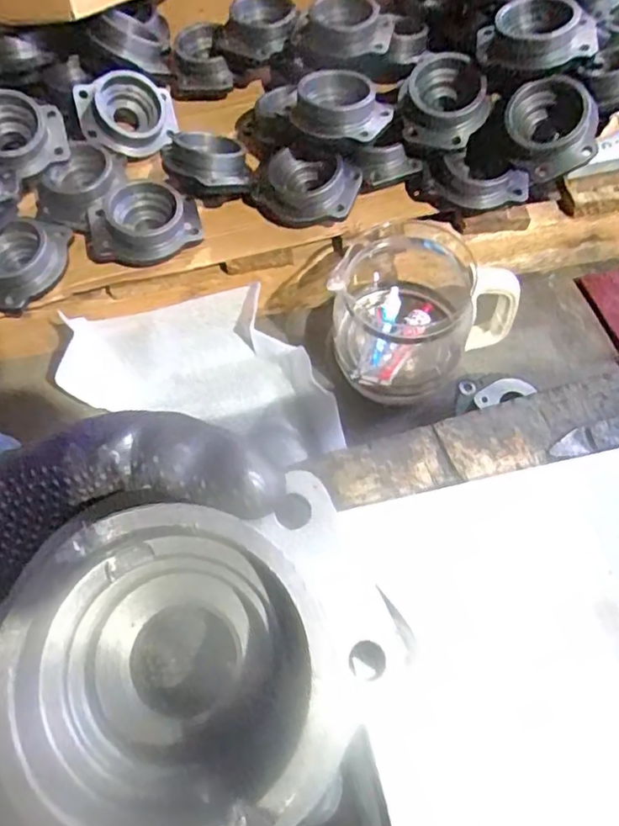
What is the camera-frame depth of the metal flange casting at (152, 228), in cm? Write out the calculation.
Edges: (87, 225), (201, 225)
Actual size across the line of sight ≈ 13.1 cm
Apparent size = 201 − 87 = 114 px
Focal length ≈ 600 px
Distance = focal length × actual size / apparent size = 600 × 13.1 / 114 = 68.9 cm
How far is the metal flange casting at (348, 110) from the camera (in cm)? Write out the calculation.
Edges: (290, 110), (393, 110)
Actual size across the line of sight ≈ 11.1 cm
Apparent size = 393 − 290 = 103 px
Distance = focal length × actual size / apparent size = 600 × 11.1 / 103 = 64.7 cm
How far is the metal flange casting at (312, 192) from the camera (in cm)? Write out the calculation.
Edges: (252, 187), (360, 187)
Actual size across the line of sight ≈ 12.5 cm
Apparent size = 360 − 252 = 108 px
Distance = focal length × actual size / apparent size = 600 × 12.5 / 108 = 69.4 cm
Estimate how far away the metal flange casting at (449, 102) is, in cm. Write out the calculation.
Edges: (443, 52), (443, 151)
Actual size across the line of sight ≈ 10.9 cm
Apparent size = 151 − 52 = 99 px
Distance = focal length × actual size / apparent size = 600 × 10.9 / 99 = 66.1 cm
